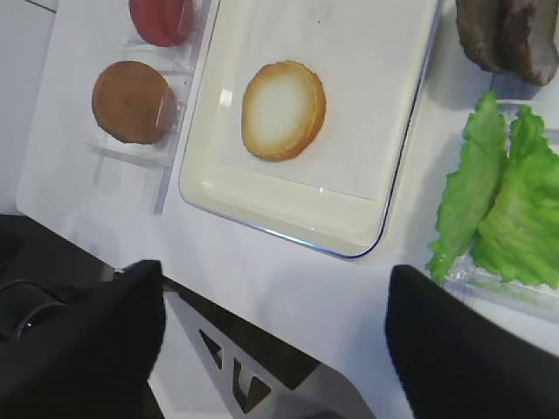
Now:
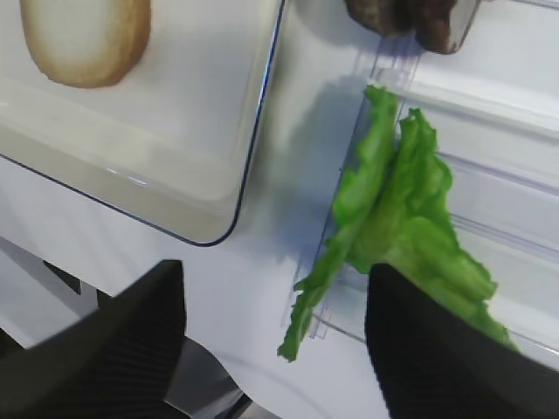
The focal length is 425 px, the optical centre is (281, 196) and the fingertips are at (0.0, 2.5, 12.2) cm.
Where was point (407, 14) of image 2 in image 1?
[506, 55]
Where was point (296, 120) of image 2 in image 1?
[430, 164]
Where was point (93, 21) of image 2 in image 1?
[289, 114]
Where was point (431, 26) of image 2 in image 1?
[518, 49]
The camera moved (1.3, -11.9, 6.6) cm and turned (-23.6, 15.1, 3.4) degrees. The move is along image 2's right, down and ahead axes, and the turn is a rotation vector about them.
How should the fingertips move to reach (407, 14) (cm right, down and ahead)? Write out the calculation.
Match in image 1: (506, 55)
Lens distortion: small
With the camera's turn undone = (506, 55) rotated by (23.6, -15.1, -3.4) degrees = (399, -167)
Shift in y = -167 − 14 = -181 px
Pixels from centre = -167 − 196 = -363 px
Depth = (focal length × move down − pixels from centre × move ahead) ÷ shift = (425 × (-11.9) − (-363) × 6.6) ÷ (-181) = (-5057.5 − (-2395.8)) ÷ (-181) = -2661.7 ÷ (-181) = 14.7 cm
Right of the camera = (x − centre x) × depth ÷ focal length = (407 − 281) × 14.7 ÷ 425 = 4.4 cm
Down from the camera = (y − centre y) × depth ÷ focal length = (14 − 196) × 14.7 ÷ 425 = -6.3 cm
From the fingertips = (right, down, depth) − fingertips = (4.4, -6.3, 14.7) − (0.0, 2.5, 12.2) = (4.4, -8.8, 2.5) cm
Is that point where the fingertips would close? no
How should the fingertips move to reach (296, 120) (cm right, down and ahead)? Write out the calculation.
Match in image 1: (430, 164)
Lens distortion: small
With the camera's turn undone = (430, 164) rotated by (23.6, -15.1, -3.4) degrees = (314, -29)
Shift in y = -29 − 120 = -149 px
Pixels from centre = -29 − 196 = -225 px
Depth = (focal length × move down − pixels from centre × move ahead) ÷ shift = (425 × (-11.9) − (-225) × 6.6) ÷ (-149) = (-5057.5 − (-1485)) ÷ (-149) = -3572.5 ÷ (-149) = 24.0 cm
Right of the camera = (x − centre x) × depth ÷ focal length = (296 − 281) × 24.0 ÷ 425 = 0.8 cm
Down from the camera = (y − centre y) × depth ÷ focal length = (120 − 196) × 24.0 ÷ 425 = -4.3 cm
From the fingertips = (right, down, depth) − fingertips = (0.8, -4.3, 24.0) − (0.0, 2.5, 12.2) = (0.8, -6.8, 11.8) cm
Is that point where the fingertips would close? no
